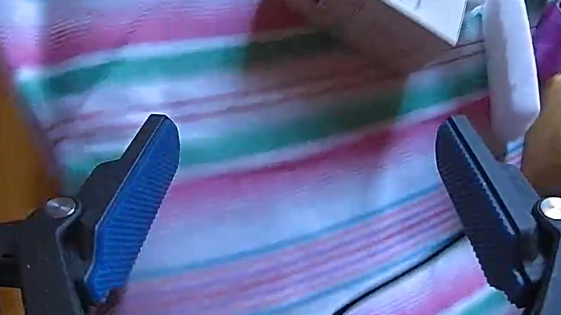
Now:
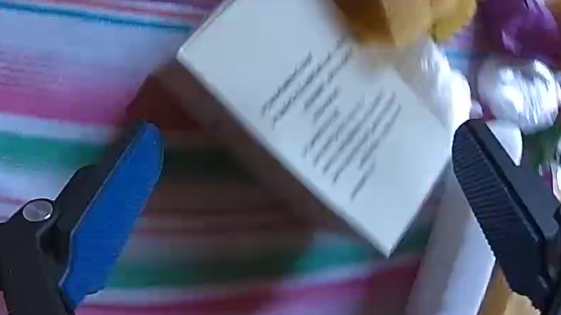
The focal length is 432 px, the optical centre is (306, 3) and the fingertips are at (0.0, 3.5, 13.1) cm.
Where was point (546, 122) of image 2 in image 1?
out of view
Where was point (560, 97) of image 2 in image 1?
out of view
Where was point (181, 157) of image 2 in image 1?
[299, 41]
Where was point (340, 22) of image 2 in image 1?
out of view
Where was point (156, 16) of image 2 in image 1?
out of view
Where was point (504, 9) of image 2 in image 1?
out of view
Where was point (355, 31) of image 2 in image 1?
out of view
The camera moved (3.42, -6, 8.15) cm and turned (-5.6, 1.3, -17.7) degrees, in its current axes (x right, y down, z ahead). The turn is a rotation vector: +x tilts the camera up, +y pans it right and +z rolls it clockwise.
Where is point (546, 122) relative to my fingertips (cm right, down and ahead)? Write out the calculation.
In image 1: out of view, so can't triangulate
Depth by eye ≈ 19.9 cm
Right of the camera ≈ 12.8 cm
Down from the camera ≈ 6.4 cm
From the fingertips = (right, down, depth) − fingertips = (12.8, 6.4, 19.9) − (0.0, 3.5, 13.1) = (12.8, 2.9, 6.8) cm
Would closing now pinch that exact spot? no
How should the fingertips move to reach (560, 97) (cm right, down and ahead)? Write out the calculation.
In image 1: out of view, so can't triangulate
Depth by eye ≈ 20.8 cm
Right of the camera ≈ 14.3 cm
Down from the camera ≈ 5.3 cm
From the fingertips = (right, down, depth) − fingertips = (14.3, 5.3, 20.8) − (0.0, 3.5, 13.1) = (14.3, 1.8, 7.7) cm
Would closing now pinch that exact spot? no
